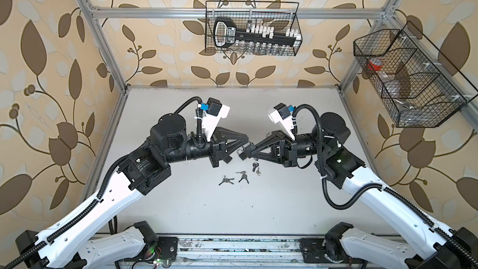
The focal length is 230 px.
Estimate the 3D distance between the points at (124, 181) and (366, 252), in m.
0.596
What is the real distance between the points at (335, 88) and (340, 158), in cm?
79.9
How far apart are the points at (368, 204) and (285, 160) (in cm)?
19.4
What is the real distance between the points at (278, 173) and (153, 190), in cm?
58.0
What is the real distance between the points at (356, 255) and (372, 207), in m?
0.213
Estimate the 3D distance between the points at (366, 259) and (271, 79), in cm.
84.8
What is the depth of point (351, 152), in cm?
98.7
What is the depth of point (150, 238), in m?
0.653
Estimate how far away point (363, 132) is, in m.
1.108
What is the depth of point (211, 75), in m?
1.210
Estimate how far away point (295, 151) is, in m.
0.542
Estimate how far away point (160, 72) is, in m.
1.197
